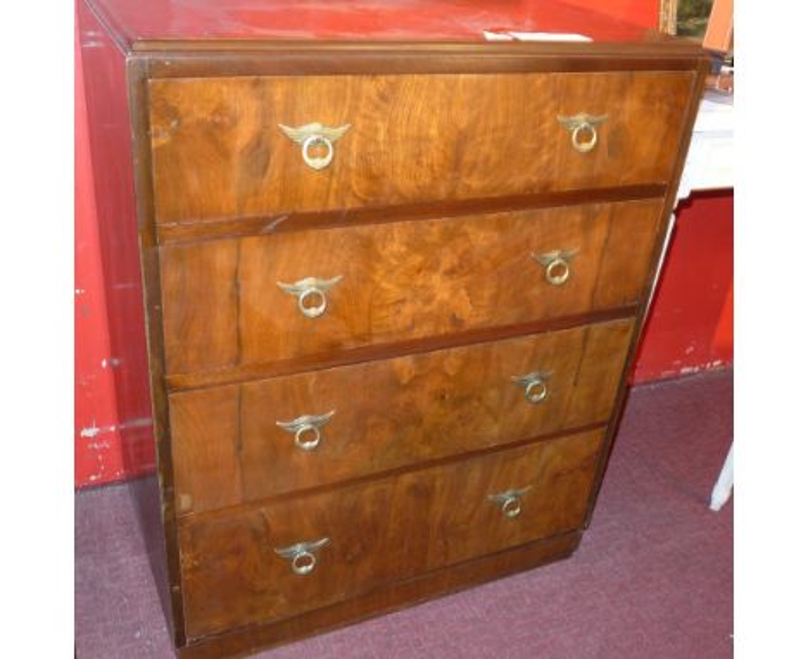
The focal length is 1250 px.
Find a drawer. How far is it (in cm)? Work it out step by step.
Location: (403, 140)
Opposite edges: (154, 150), (682, 125)
Apparent size = sqrt((682 - 154)^2 + (150 - 125)^2) = 529 px
Physical size ≈ 69.5 cm
Distance from the camera = focal length * physical size / apparent size = 1250 * 69.5 / 529 = 164.2 cm
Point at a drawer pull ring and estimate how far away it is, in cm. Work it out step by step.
Location: (315, 140)
Opposite edges: (278, 126), (332, 145)
Apparent size = sqrt((332 - 278)^2 + (145 - 126)^2) = 57 px
Physical size ≈ 7.2 cm
Distance from the camera = focal length * physical size / apparent size = 1250 * 7.2 / 57 = 157.9 cm
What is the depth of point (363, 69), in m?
1.565
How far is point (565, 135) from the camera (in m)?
1.745
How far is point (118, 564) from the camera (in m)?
2.193
